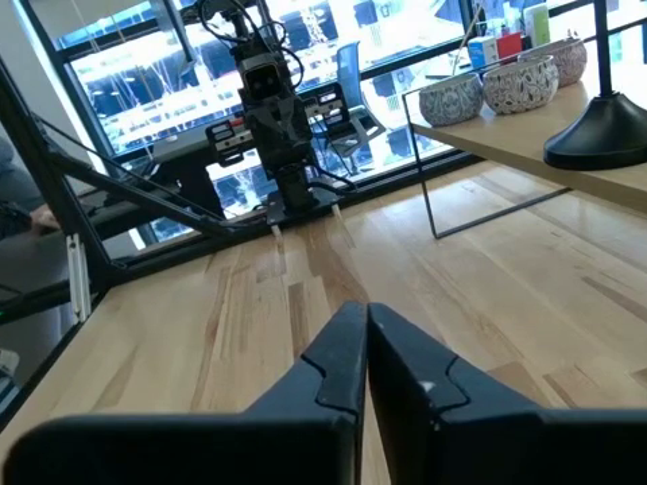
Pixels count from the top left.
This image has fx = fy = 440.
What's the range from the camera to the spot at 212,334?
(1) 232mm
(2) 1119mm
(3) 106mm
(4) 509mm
4

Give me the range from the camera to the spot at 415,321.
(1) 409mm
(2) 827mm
1

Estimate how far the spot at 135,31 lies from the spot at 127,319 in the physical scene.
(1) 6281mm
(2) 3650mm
2

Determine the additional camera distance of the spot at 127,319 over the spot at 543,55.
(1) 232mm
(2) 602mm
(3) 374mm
1

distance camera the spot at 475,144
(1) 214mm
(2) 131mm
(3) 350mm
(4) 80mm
3

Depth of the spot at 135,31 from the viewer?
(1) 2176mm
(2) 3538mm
2

